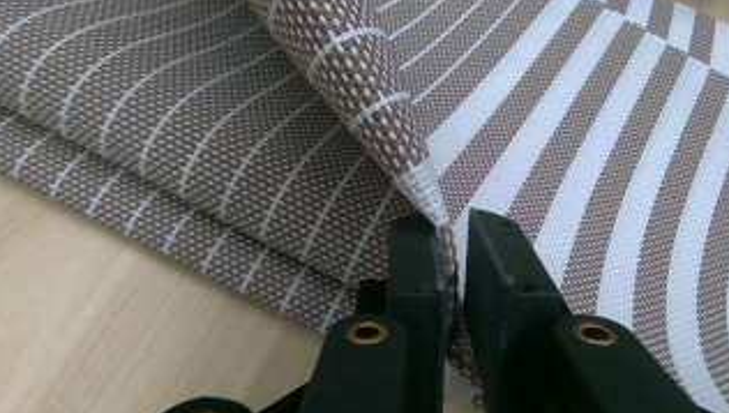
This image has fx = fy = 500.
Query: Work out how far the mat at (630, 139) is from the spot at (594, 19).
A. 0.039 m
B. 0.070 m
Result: B. 0.070 m
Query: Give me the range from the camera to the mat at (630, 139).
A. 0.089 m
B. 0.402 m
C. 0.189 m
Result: C. 0.189 m
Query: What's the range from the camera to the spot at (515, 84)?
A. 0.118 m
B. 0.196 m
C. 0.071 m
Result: B. 0.196 m
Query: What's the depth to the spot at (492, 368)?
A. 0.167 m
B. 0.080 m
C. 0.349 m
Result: B. 0.080 m
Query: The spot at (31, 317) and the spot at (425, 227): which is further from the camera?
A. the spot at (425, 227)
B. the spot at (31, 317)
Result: B. the spot at (31, 317)
